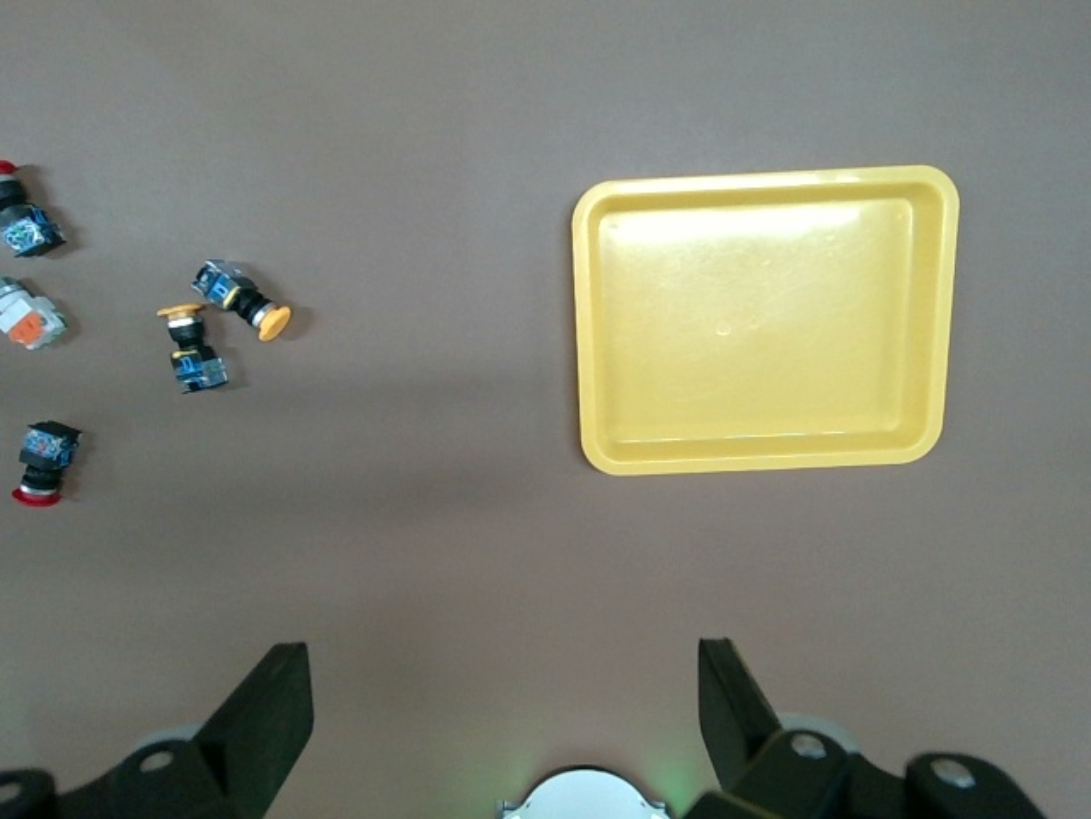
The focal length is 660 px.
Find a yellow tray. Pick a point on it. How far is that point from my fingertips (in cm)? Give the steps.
Where the fingertips would meet: pixel (505, 652), depth ≈ 16.4 cm
Yellow tray: pixel (762, 314), depth ≈ 60.9 cm
Forward = object depth - fingertip depth = 60.9 - 16.4 = 44.5 cm
Right of the fingertips ≈ 20.8 cm
Down from the fingertips ≈ -15.0 cm
Distance = √(forward² + right² + down²) = √(44.5² + 20.8² + (-15.0)²) = 51.4 cm
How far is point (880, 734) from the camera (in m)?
0.699
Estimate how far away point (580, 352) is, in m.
0.595
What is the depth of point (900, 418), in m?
0.623
